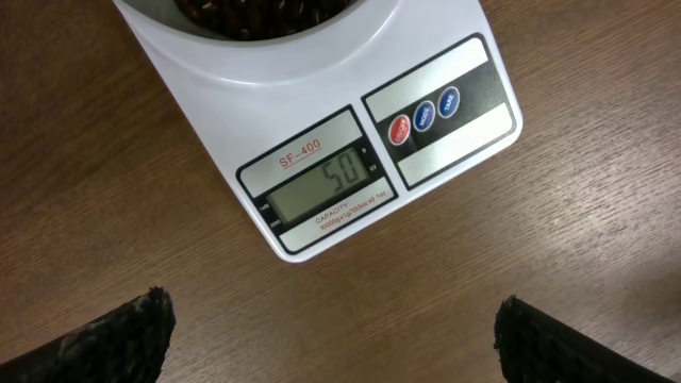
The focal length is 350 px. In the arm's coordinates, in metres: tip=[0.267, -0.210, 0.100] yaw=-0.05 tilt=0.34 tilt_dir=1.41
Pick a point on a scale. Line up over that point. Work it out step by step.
Scale: at (448, 144)
Going straight down, the gripper lands at: (332, 234)
Gap right in the image ~ 0.061 m
Gap up in the image ~ 0.049 m
Image right, in the arm's axes = (cos(yaw), sin(yaw)) = (cos(-0.05), sin(-0.05)) = (0.999, -0.050)
Image up, in the arm's axes = (-sin(yaw), cos(yaw)) = (0.050, 0.999)
Move = gap right * image right + gap up * image up = 0.061 * (0.999, -0.050) + 0.049 * (0.050, 0.999) = (0.063, 0.046) m
Target = tip + move = (0.267, -0.210) + (0.063, 0.046) = (0.330, -0.164) m
Length of the move = sqrt(0.063**2 + 0.046**2) = 0.078 m
Lined up before moving (within 0.02 m)? 0.078 >= 0.02, so no
